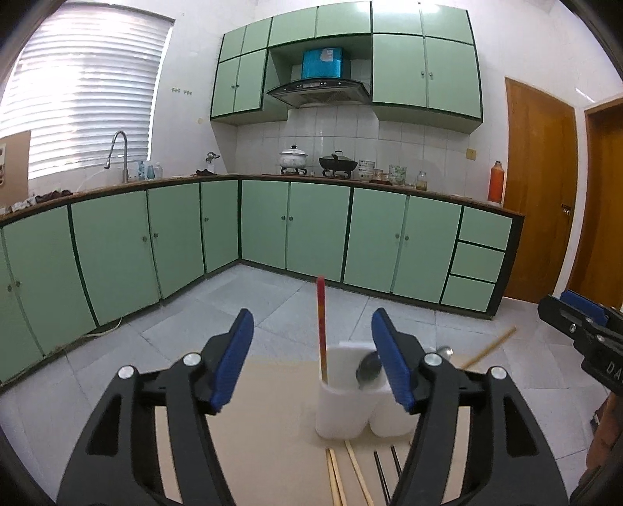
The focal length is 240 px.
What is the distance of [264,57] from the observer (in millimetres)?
1531

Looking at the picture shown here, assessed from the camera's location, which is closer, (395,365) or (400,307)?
(395,365)

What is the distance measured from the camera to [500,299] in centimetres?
128.8

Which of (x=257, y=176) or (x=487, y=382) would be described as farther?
(x=257, y=176)

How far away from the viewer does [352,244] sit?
1639 millimetres

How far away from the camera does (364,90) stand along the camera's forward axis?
1.454 meters

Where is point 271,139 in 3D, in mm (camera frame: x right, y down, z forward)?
(-434, -1194, 2251)

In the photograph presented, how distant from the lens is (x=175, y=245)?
1.362 m

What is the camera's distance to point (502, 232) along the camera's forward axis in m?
1.183

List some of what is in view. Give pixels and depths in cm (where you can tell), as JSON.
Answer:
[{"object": "metal spoon", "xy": [369, 369], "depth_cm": 23.7}, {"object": "white two-cup utensil holder", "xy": [343, 405], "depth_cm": 21.2}, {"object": "red-tipped chopstick", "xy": [322, 323]}, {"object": "beige table", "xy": [272, 428], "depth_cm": 25.9}, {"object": "wooden chopstick", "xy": [488, 348]}]

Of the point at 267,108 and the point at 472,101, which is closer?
the point at 472,101

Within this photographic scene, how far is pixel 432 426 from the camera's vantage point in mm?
49

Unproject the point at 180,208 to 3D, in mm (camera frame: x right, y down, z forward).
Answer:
(-855, -303, 1346)

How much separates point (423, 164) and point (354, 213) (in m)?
0.836

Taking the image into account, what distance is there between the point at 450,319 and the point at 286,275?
131.4 centimetres

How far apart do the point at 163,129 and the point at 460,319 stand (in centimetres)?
273.8

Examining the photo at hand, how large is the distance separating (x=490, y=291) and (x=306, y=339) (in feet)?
4.188

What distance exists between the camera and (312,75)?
1.593 m
